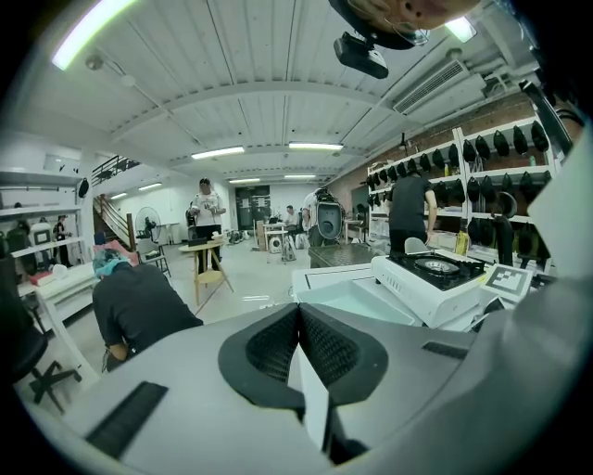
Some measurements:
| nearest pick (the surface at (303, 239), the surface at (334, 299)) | the surface at (334, 299) |
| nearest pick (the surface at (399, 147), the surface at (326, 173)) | the surface at (399, 147) |
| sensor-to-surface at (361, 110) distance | 204 cm |
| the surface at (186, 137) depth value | 234 cm |
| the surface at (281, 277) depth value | 245 cm |
